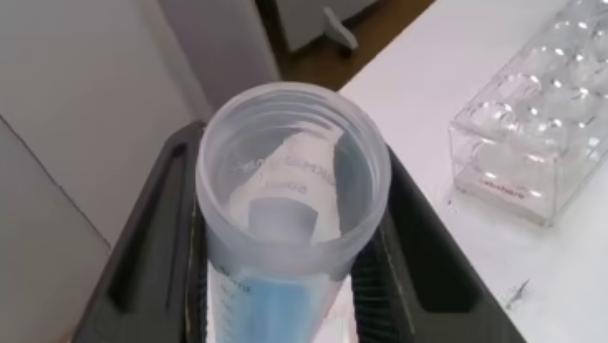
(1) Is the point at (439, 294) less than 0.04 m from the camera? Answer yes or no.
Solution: No
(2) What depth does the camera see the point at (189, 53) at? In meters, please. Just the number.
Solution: 1.23
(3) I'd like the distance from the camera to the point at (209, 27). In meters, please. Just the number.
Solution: 1.19
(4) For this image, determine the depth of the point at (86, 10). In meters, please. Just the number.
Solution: 0.85
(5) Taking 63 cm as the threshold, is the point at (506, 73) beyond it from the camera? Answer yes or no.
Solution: No
